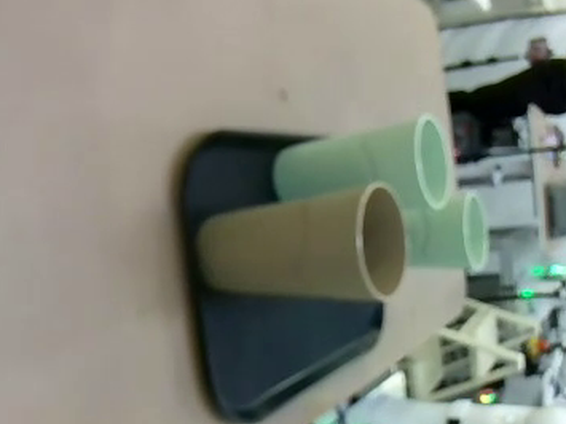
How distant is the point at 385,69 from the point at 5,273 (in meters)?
0.652

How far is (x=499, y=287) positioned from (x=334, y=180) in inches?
79.96

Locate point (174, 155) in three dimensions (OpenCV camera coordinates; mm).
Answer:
(-90, -47, 474)

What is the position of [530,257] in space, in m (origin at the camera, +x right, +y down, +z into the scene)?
(1.244, 0.217, 2.741)

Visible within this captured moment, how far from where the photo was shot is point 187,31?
49.3 cm

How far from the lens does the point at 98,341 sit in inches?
15.41

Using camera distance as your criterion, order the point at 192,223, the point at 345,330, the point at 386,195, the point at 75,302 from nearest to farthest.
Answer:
the point at 75,302
the point at 386,195
the point at 192,223
the point at 345,330

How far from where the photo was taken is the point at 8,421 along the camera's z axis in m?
0.322

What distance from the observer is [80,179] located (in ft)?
1.289

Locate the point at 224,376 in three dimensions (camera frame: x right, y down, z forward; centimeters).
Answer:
(-5.3, 14.2, 48.8)

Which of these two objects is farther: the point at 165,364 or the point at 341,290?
the point at 165,364

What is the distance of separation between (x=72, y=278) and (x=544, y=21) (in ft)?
11.451

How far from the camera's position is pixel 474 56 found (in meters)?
3.424

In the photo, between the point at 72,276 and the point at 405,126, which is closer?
the point at 72,276

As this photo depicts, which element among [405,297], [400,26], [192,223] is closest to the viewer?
[192,223]

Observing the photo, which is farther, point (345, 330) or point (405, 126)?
point (345, 330)

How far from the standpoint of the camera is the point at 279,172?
0.578m

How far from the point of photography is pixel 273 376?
0.550 metres

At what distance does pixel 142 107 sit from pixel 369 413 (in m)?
0.752

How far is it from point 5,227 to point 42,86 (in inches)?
3.89

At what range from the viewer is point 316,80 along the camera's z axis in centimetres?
67.1

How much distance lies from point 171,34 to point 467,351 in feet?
6.231

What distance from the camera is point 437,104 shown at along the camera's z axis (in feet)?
3.403
